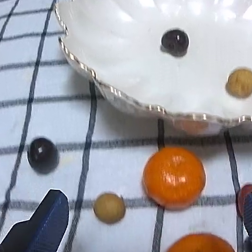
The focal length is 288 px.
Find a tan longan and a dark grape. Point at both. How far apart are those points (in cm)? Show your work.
Tan longan: pixel (241, 83), depth ≈ 25.5 cm
Dark grape: pixel (175, 42), depth ≈ 27.8 cm
Difference across the image ≈ 7.4 cm
Depth difference = 27.8 − 25.5 = 2.3 cm
Straight-line distance = √(difference across the image² + depth difference²) = √(7.4² + 2.3²) = 7.7 cm
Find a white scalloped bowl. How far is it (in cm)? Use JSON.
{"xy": [113, 21], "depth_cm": 31.1}
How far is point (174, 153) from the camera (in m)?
0.196
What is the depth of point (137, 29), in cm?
31.8
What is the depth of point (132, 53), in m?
0.293
